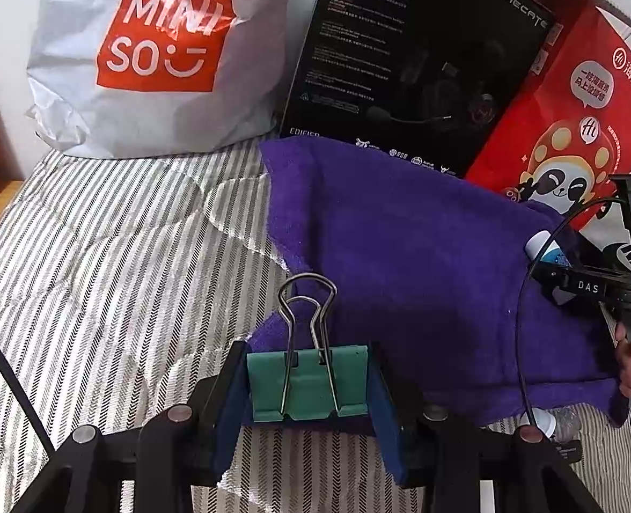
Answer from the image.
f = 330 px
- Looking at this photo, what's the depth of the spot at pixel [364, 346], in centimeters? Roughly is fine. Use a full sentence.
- The spot at pixel [364, 346] lies at roughly 11 cm from the camera.
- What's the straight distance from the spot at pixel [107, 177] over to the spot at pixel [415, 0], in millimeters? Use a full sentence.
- The direct distance between the spot at pixel [107, 177] and the spot at pixel [415, 0] works out to 289 mm.
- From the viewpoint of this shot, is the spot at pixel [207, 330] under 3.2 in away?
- no
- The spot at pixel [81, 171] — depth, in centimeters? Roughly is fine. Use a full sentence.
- The z-distance from the camera to the spot at pixel [81, 171] is 22 cm.
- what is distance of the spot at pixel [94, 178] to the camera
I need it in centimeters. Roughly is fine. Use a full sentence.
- The camera sees the spot at pixel [94, 178] at a depth of 22 cm.
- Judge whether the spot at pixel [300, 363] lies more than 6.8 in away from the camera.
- no
